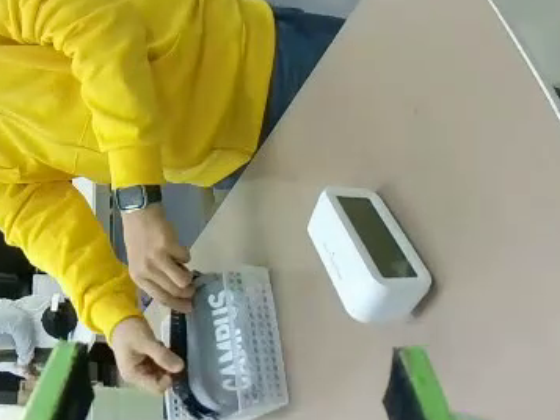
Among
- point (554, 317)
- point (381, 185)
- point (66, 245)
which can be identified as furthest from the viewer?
point (66, 245)

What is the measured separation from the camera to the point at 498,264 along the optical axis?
1.559ft

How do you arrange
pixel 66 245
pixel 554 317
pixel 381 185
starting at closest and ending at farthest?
pixel 554 317
pixel 381 185
pixel 66 245

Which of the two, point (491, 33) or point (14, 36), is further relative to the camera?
point (14, 36)

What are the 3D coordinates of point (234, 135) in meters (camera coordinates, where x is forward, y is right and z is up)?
(0.930, -0.073, 0.122)

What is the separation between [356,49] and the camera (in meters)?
0.71

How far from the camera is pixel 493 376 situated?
0.47 metres

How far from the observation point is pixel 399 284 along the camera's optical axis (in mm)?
511

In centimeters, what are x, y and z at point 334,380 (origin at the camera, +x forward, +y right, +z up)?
(72.4, 7.5, -22.1)

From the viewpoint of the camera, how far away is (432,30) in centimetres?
56.1

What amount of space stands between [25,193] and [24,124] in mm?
151

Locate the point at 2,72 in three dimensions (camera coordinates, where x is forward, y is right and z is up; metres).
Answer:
(0.742, -0.398, 0.199)

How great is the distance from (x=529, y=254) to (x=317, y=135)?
0.43 metres

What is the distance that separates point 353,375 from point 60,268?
1.702 feet

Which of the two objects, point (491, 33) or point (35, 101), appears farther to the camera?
point (35, 101)

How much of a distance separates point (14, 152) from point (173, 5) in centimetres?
34.8

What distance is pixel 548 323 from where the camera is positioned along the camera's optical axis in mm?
414

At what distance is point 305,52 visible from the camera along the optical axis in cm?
92.2

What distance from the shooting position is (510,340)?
453 mm

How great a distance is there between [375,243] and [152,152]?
347 mm

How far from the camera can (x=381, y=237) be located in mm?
555

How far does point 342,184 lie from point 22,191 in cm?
54.2

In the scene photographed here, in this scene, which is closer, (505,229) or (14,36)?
(505,229)
